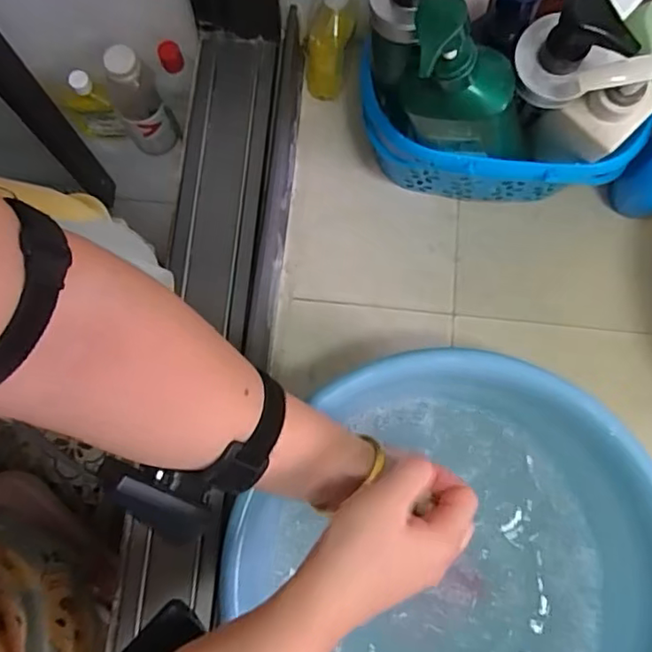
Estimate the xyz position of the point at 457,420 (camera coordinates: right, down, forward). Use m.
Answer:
(0.119, 0.085, 0.539)

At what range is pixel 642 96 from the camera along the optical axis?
42.2 cm

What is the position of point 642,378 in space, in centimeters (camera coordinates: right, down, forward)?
(32.1, 5.3, 61.2)

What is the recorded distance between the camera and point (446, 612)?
0.507m

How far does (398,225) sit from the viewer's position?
0.612 meters

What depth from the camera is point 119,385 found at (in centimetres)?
26.5

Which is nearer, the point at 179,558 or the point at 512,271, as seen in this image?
the point at 179,558

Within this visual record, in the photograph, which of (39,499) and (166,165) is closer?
(39,499)

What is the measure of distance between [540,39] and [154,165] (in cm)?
57.9

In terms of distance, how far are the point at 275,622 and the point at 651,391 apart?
48.3 centimetres

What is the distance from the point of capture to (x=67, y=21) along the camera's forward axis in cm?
63.1

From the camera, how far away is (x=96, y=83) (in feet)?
2.387

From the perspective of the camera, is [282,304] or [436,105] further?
[282,304]

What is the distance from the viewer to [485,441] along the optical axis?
530mm

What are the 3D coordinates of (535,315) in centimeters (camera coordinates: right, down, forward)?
(21.3, -1.1, 60.9)

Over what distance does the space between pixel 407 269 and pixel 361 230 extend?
0.061 m

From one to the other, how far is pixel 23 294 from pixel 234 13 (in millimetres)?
484

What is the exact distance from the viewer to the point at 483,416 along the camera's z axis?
21.13 inches

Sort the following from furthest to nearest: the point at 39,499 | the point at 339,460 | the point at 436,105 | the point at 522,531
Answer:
the point at 39,499 > the point at 522,531 > the point at 436,105 > the point at 339,460

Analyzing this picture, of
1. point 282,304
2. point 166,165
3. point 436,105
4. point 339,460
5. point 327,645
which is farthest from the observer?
point 166,165

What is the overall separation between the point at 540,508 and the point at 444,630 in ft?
0.437

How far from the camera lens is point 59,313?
0.238 meters

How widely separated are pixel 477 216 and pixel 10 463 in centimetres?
65.0
